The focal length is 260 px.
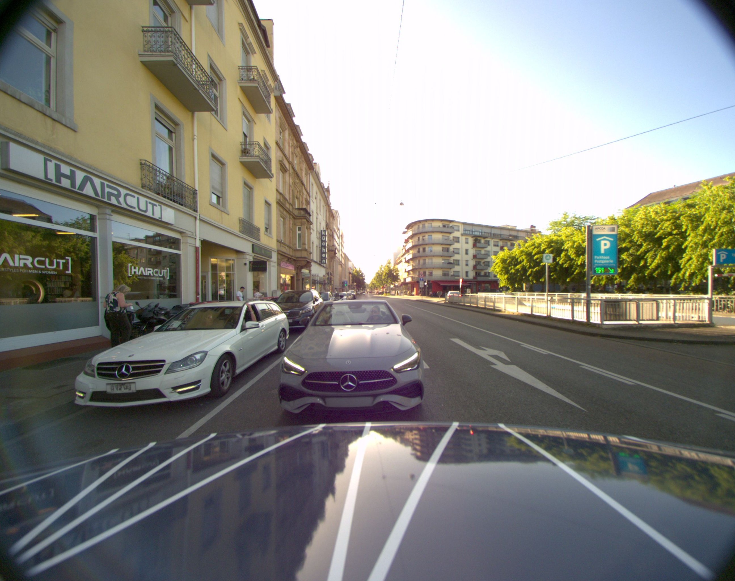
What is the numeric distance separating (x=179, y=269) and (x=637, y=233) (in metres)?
27.7

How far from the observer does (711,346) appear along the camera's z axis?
7.10 metres

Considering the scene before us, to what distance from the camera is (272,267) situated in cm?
1819

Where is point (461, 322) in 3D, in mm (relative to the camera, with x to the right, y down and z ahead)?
(4627, 1459, 12946)

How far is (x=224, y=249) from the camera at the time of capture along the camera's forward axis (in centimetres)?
1363

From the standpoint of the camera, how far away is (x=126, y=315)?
626 centimetres

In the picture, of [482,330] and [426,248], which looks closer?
[482,330]

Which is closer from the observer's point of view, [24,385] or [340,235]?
[24,385]

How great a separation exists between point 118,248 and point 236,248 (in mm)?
6164

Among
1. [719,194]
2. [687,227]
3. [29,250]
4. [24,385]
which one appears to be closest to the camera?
[24,385]

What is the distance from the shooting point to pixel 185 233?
957 cm

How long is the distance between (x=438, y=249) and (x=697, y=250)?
4731cm

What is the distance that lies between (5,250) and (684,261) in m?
31.2

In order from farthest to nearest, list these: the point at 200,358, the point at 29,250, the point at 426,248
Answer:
the point at 426,248 → the point at 29,250 → the point at 200,358

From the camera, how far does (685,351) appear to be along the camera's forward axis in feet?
22.6

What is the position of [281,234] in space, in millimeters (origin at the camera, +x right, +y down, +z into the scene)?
(-7027, -4758, 20747)

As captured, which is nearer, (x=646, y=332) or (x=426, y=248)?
(x=646, y=332)

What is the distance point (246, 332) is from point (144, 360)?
1.48m

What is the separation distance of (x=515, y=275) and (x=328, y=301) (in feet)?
83.1

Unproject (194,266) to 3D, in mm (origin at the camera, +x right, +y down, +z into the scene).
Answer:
(-6733, -1044, 9972)

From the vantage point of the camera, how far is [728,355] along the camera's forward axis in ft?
21.4

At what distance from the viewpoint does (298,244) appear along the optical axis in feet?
78.7

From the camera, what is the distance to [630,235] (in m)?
19.5
